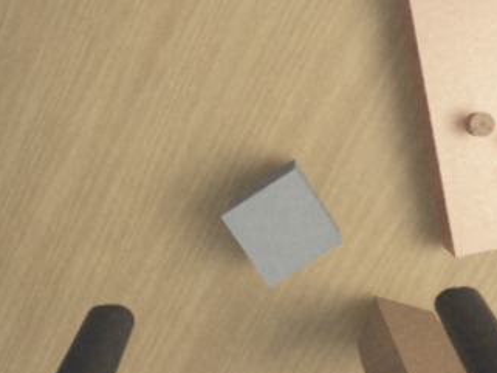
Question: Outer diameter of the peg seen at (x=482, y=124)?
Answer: Approx. 12 mm

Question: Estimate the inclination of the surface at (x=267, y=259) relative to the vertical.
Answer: Approx. 90°

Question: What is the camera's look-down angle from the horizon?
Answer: Approx. 80°

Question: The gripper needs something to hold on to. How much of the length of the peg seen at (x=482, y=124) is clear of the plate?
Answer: Approx. 9 mm

